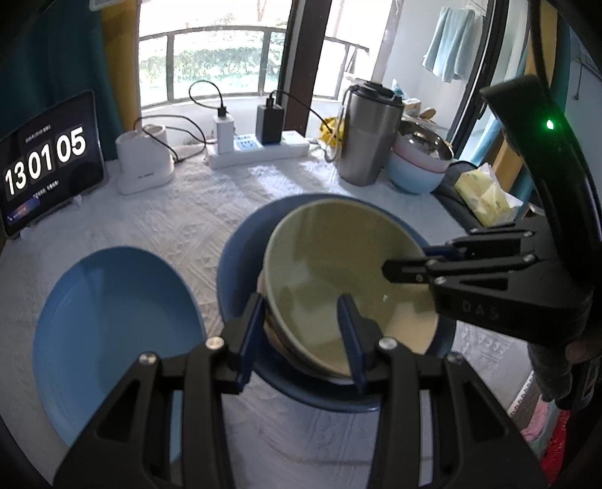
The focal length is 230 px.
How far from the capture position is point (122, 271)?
16.7 centimetres

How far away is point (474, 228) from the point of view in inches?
12.59

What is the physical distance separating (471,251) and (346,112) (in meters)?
0.273

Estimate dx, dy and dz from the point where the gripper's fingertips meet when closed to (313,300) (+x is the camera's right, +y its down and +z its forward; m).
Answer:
(0.011, 0.009, 0.039)

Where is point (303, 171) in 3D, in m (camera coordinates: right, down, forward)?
(0.007, -0.120, 0.378)

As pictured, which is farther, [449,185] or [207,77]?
[207,77]

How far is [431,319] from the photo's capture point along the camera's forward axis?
0.125 meters

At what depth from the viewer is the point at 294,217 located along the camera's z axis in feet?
0.480

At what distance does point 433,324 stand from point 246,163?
0.355 meters

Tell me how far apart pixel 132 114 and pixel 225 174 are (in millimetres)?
226

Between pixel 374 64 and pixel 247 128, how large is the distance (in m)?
1.362

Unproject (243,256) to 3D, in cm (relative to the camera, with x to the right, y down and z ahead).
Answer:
(-3.9, 1.0, 15.6)

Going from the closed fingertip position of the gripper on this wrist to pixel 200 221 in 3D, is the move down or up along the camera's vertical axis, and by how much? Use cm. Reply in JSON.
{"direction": "up", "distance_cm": 6.0}

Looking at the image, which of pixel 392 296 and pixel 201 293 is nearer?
pixel 392 296

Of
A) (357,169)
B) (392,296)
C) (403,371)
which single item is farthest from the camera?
(357,169)

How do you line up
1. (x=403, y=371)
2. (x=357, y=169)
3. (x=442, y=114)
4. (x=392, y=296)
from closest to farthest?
(x=403, y=371), (x=392, y=296), (x=357, y=169), (x=442, y=114)

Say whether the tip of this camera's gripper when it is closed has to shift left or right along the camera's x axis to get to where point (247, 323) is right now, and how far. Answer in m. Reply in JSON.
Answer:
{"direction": "left", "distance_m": 0.022}

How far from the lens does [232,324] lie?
0.091 meters

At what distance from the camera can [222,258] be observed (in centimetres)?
13.7

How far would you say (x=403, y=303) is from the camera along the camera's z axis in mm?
156

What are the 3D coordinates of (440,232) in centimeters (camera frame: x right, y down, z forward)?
(22.8, -1.6, 32.2)

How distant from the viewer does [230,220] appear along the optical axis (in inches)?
10.84

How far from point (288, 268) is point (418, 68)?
2.709m

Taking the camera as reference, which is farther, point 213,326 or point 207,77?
point 207,77

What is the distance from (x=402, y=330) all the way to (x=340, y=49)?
235.8cm

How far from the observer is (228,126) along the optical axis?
31.1 cm

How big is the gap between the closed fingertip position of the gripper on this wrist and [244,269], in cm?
4.7
